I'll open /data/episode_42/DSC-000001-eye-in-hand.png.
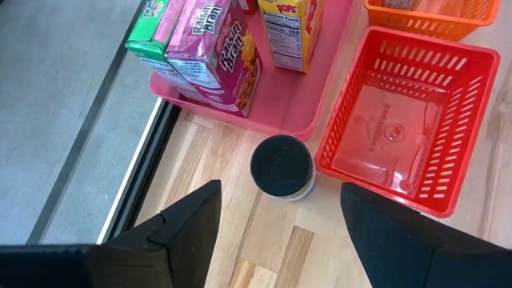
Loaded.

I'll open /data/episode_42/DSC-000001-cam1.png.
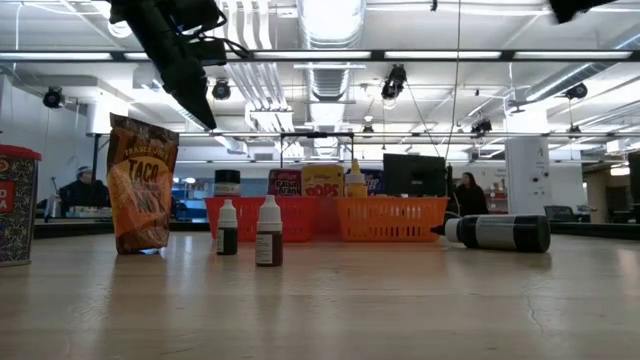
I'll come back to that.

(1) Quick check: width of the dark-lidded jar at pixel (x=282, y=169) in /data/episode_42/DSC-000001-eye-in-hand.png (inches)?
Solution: about 1.8 inches
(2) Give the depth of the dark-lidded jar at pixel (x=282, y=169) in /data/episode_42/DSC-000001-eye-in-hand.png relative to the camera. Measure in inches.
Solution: about 7.2 inches
